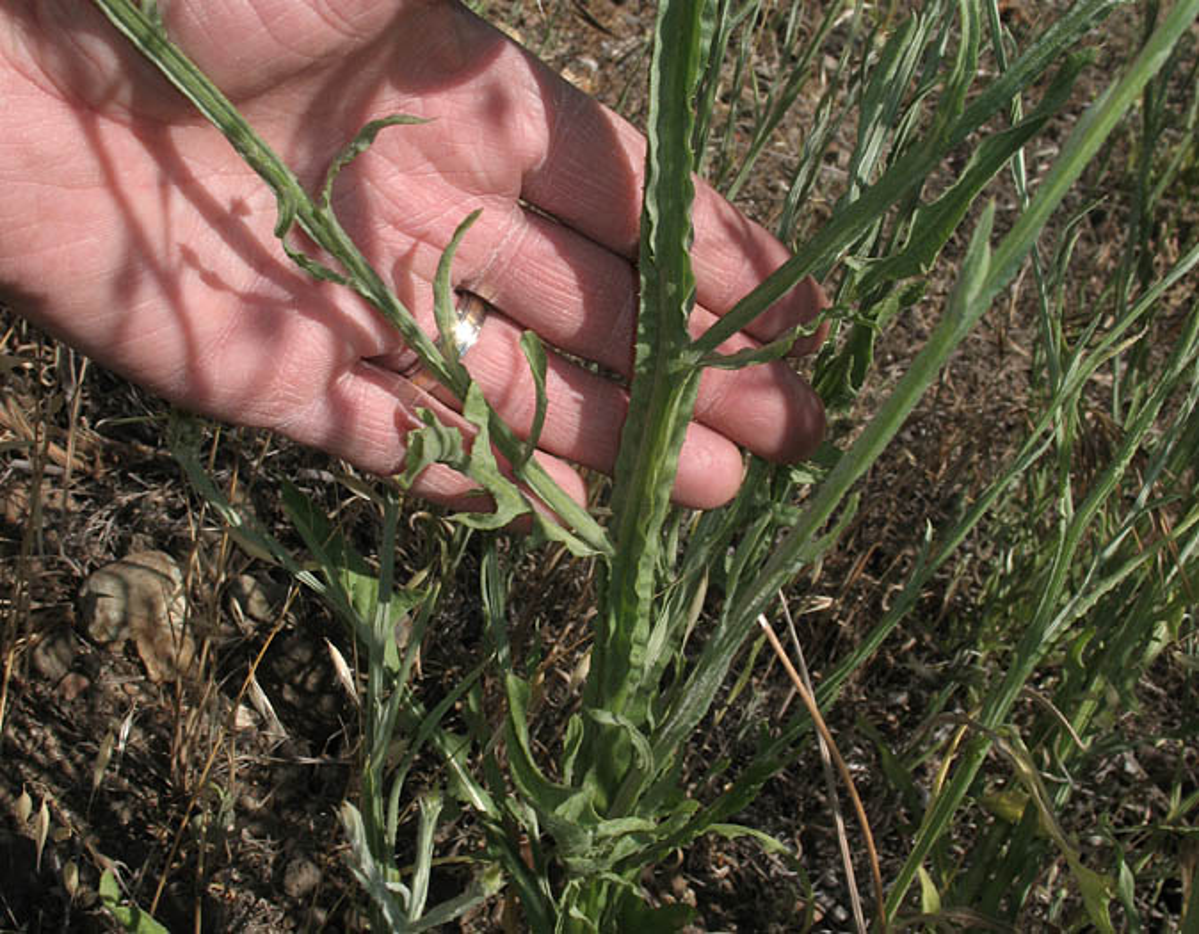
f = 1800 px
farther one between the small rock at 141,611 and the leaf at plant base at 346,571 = The small rock.
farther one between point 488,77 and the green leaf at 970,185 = Point 488,77.
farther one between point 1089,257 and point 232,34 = Point 1089,257.
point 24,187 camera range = 438 millimetres.
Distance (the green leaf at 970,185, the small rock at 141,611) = 287 millimetres.
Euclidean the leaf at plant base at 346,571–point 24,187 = 122 millimetres.
